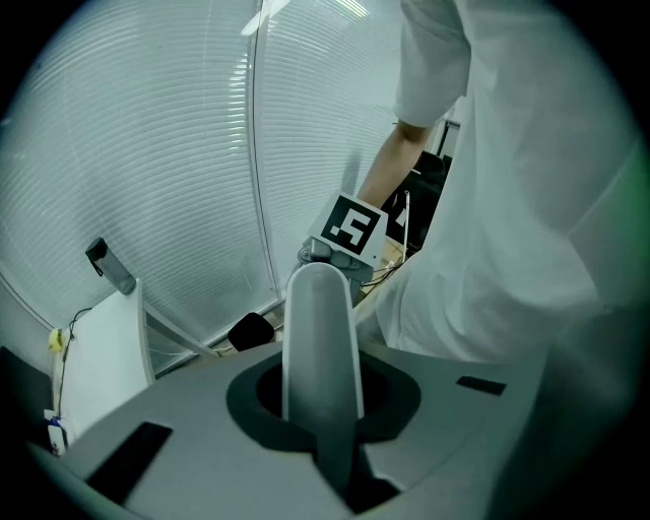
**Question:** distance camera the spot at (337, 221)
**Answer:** approx. 0.170 meters

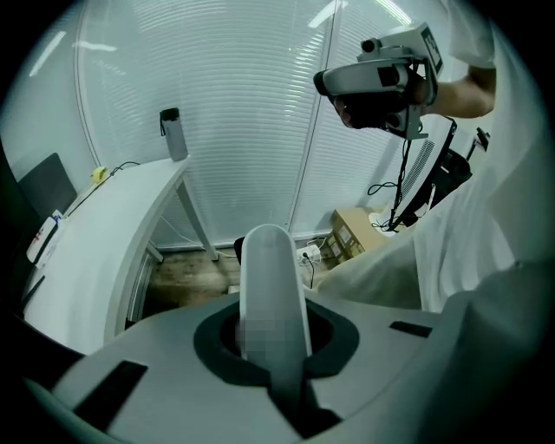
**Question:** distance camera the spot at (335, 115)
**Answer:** approx. 0.505 meters

